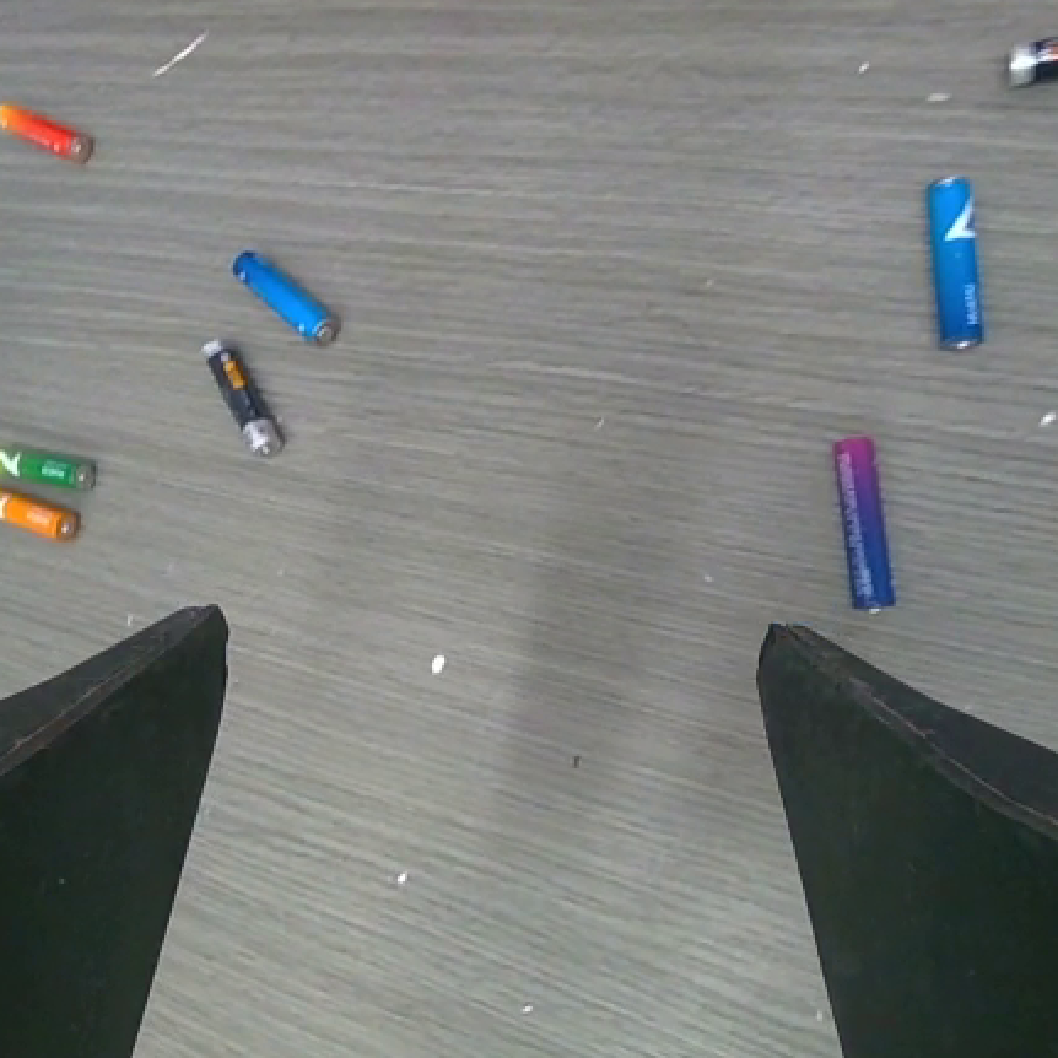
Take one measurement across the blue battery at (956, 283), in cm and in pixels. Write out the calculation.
Actual size ≈ 4.3 cm
Edges: (948, 177), (962, 346)
Apparent size = √((962 - 948)² + (346 - 177)²) = 170 px
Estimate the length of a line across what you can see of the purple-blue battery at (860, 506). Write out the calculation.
Actual size ≈ 4.3 cm
Edges: (852, 437), (874, 610)
Apparent size = √((874 - 852)² + (610 - 437)²) = 174 px
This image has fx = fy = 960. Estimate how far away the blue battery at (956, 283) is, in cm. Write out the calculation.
Depth = focal length × actual size / apparent size = 960 × 4.3 / 170 = 24.3 cm
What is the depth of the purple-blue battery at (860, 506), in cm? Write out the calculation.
Depth = focal length × actual size / apparent size = 960 × 4.3 / 174 = 23.7 cm
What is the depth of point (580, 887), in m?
0.257
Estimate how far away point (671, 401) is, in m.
0.264
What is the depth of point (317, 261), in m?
0.310
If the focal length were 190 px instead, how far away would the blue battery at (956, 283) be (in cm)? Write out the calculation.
Depth = focal length × actual size / apparent size = 190 × 4.3 / 170 = 4.8 cm
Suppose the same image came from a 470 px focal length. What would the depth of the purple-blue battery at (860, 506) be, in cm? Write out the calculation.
Depth = focal length × actual size / apparent size = 470 × 4.3 / 174 = 11.6 cm
